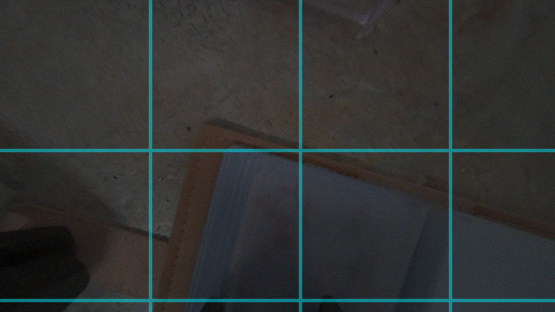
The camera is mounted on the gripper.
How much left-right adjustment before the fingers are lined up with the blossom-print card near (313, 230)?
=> From here, 0.014 metres to the right.
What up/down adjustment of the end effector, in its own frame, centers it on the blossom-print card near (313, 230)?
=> Looks like 0.024 metres up.
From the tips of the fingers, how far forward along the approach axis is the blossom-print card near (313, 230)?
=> Still 0.009 metres.
